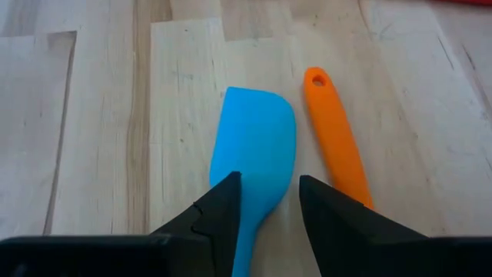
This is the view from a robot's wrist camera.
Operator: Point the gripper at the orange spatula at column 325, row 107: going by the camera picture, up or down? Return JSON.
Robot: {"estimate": "up"}
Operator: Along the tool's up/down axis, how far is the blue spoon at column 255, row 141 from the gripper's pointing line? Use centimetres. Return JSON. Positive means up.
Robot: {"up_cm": 1.5}
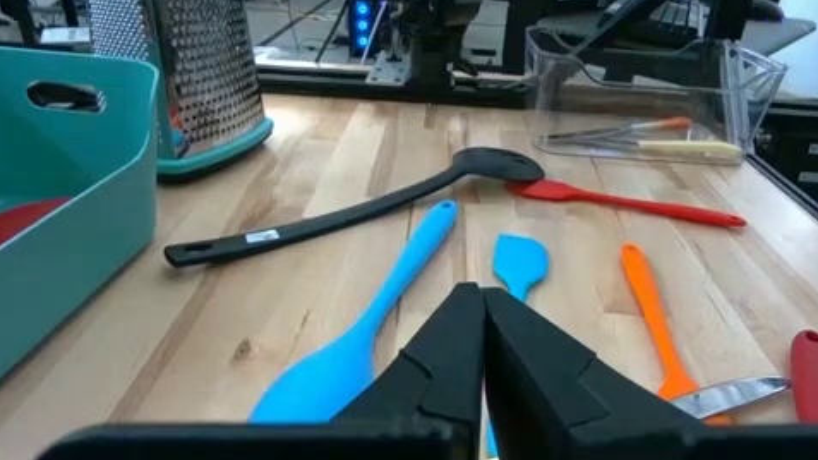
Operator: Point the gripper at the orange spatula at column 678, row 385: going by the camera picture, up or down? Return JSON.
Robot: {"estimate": "down"}
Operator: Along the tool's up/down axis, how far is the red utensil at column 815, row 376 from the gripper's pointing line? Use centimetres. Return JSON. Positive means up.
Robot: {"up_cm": -12.9}
